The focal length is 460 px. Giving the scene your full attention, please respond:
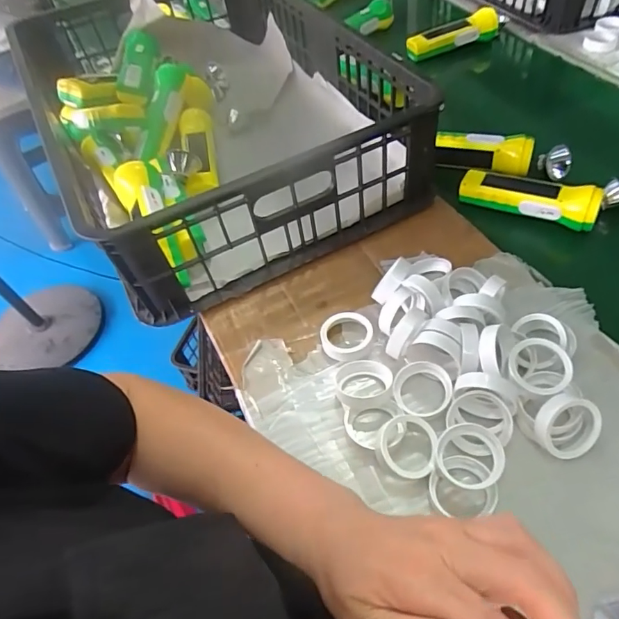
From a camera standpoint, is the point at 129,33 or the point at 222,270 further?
the point at 129,33

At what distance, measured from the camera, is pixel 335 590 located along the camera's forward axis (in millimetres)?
229

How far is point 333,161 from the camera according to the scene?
468 mm

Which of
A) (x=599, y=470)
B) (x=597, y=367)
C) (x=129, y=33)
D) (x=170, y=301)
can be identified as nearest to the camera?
(x=599, y=470)

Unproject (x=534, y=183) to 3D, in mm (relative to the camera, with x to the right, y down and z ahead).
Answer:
(275, -152, 544)

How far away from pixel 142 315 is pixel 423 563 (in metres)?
0.406

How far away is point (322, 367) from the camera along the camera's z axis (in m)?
0.453

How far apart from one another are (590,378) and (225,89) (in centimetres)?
71.8

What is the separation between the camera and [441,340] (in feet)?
1.295

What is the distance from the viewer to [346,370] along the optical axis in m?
0.438

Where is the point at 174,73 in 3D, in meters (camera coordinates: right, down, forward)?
(-0.190, -0.338, 0.701)

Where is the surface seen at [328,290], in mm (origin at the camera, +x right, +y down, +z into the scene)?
(24, -20, 515)

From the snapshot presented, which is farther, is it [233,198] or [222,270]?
[222,270]

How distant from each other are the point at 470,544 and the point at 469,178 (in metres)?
0.476

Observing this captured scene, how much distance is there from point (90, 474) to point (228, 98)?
71.3cm

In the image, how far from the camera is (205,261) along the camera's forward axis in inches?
19.13

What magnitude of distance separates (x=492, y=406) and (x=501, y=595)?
0.703 feet

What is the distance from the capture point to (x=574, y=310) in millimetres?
451

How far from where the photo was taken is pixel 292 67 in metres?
0.827

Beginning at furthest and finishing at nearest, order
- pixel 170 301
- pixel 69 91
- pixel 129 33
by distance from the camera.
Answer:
pixel 129 33 > pixel 69 91 > pixel 170 301

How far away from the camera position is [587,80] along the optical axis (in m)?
0.892

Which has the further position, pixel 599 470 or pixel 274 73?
pixel 274 73

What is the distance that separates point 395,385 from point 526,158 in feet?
1.235
